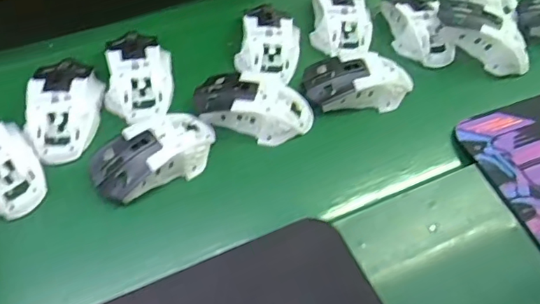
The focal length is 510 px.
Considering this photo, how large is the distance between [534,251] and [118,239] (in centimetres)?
35.2

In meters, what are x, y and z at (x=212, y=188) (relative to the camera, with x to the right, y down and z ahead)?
(-0.053, 0.033, 0.469)

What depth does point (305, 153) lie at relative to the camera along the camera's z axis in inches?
19.87

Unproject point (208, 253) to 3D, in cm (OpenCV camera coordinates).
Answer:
(-5.2, 8.4, 43.1)

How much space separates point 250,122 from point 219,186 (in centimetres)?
6.9

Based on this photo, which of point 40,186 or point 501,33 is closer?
point 40,186

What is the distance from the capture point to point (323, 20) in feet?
1.875

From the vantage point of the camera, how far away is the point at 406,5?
1.907 ft

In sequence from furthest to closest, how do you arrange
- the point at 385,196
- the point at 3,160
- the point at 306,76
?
the point at 306,76 > the point at 385,196 > the point at 3,160

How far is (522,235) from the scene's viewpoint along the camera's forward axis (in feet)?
1.511

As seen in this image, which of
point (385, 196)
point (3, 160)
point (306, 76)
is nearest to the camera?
point (3, 160)

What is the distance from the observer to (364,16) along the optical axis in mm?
569

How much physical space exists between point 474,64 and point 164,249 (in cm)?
39.1

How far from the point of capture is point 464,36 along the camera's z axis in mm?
569

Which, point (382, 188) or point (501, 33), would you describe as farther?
point (501, 33)

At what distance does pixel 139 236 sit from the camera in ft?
1.418

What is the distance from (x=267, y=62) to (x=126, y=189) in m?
0.207

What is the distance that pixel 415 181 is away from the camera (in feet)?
1.613

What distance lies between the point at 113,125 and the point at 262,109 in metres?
0.145

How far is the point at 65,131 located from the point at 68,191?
57mm

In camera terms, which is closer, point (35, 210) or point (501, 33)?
point (35, 210)

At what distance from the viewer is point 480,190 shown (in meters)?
0.488

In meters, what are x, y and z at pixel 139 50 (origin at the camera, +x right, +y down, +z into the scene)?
(-0.131, -0.102, 0.502)
